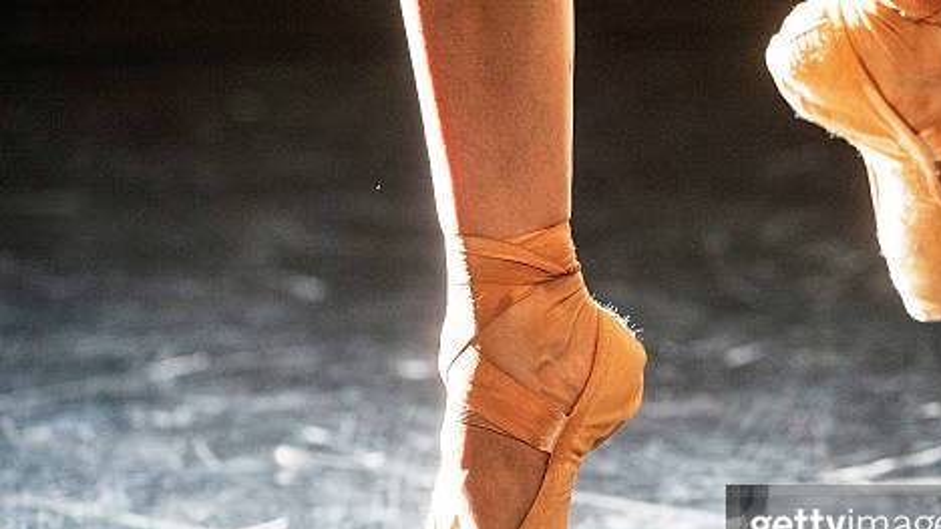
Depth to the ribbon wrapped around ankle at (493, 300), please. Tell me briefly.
1.64m.
